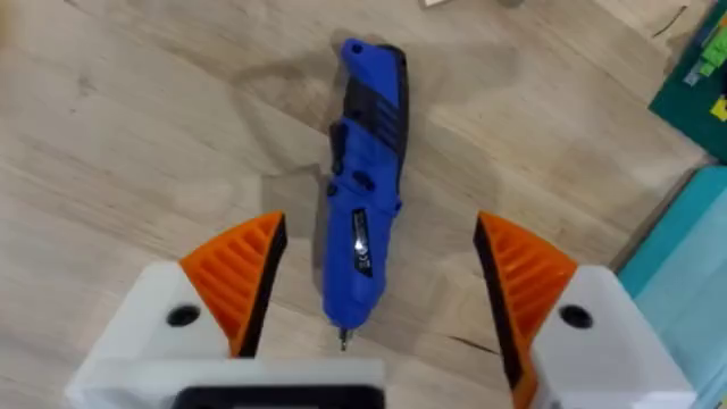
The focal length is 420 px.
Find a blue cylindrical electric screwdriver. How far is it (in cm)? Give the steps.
Location: (365, 194)
Endpoints: (355, 328), (374, 45)
Apparent size = √((374 - 355)² + (328 - 45)²) = 284 px
Actual size ≈ 19.7 cm
Distance = focal length × actual size / apparent size = 420 × 19.7 / 284 = 29.1 cm
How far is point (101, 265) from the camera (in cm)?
30.2
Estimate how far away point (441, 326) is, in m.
0.365
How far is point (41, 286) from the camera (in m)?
0.299
